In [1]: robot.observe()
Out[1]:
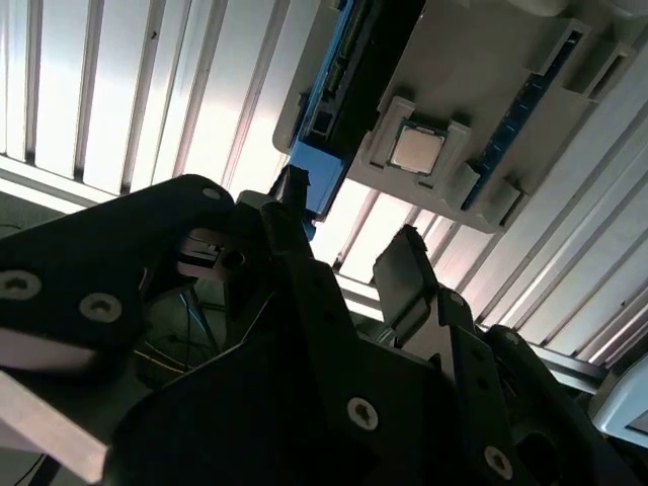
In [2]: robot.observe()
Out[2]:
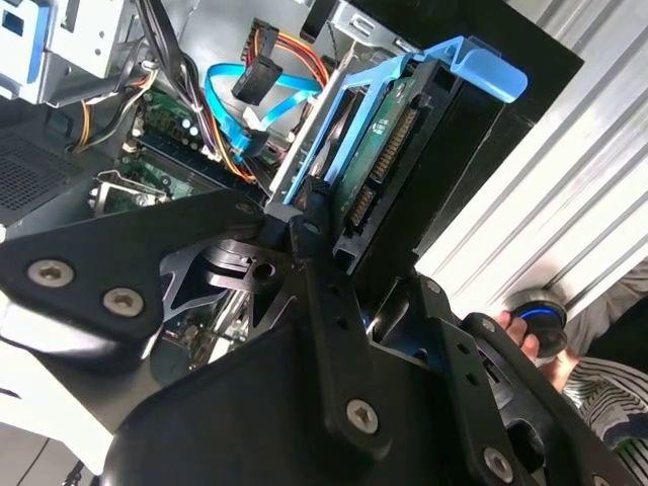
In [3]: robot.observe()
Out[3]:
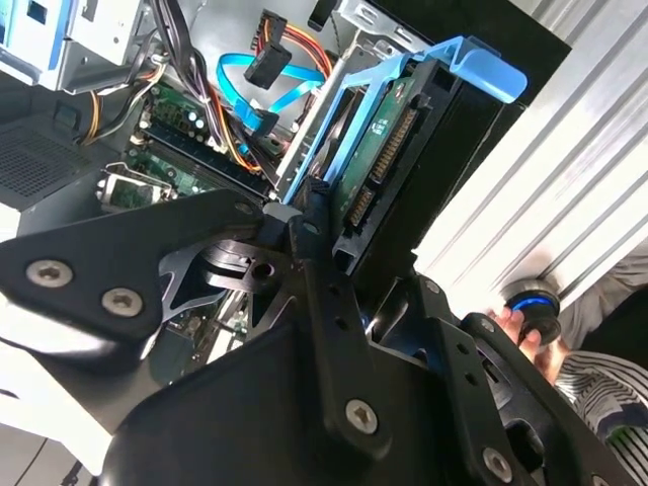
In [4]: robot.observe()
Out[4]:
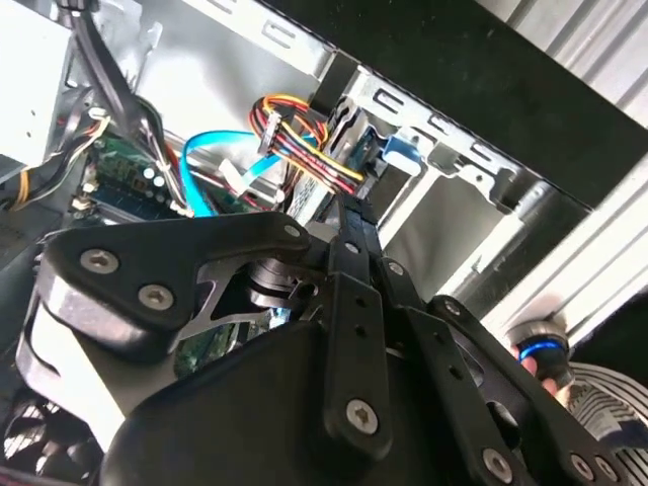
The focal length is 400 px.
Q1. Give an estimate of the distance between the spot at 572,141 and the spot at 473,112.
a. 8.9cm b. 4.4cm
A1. b.

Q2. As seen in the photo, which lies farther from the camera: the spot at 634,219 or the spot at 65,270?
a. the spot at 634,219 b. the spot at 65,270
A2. a.

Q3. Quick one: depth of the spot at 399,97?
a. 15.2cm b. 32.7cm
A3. a.

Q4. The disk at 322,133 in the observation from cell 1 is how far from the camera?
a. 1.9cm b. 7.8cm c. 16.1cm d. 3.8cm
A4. c.

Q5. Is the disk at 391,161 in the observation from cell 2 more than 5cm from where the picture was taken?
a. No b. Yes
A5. b.

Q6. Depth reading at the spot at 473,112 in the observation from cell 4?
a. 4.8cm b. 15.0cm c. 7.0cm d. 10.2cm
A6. b.

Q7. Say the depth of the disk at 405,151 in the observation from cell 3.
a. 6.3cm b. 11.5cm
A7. b.

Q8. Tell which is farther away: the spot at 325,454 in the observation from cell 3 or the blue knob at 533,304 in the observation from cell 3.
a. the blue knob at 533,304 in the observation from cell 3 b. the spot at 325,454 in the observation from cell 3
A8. a.

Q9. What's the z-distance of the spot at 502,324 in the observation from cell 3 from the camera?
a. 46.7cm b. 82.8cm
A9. a.

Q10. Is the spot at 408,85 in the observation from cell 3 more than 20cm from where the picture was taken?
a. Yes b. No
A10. b.

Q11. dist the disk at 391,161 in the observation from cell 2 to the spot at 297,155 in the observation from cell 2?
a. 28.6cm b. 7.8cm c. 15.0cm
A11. c.

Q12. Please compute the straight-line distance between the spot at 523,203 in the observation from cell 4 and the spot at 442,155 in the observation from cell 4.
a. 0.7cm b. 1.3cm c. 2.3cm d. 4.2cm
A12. d.

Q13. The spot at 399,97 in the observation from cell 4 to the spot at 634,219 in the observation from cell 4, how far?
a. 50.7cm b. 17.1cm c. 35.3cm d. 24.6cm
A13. c.

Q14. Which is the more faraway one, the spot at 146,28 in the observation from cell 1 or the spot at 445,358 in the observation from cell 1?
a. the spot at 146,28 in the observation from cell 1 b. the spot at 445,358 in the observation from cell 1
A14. a.

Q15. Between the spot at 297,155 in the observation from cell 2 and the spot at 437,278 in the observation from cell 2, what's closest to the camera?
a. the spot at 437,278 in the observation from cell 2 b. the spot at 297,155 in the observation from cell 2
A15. b.

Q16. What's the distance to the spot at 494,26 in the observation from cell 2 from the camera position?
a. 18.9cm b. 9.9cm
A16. a.

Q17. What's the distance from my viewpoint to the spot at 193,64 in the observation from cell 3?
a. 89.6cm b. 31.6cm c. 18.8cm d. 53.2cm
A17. b.

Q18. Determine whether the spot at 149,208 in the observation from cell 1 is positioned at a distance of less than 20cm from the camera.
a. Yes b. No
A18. a.

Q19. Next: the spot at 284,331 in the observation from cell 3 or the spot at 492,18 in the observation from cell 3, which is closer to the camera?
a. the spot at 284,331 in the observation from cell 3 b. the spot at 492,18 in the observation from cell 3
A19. a.

